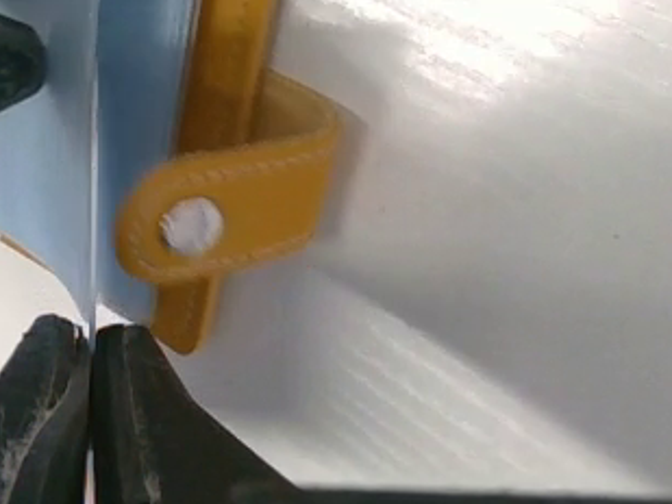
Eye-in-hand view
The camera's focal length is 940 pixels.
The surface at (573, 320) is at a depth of 15.2 cm.
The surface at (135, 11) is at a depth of 16.2 cm.
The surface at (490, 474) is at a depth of 17.1 cm.
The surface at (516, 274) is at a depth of 15.4 cm.
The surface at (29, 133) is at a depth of 18.3 cm.
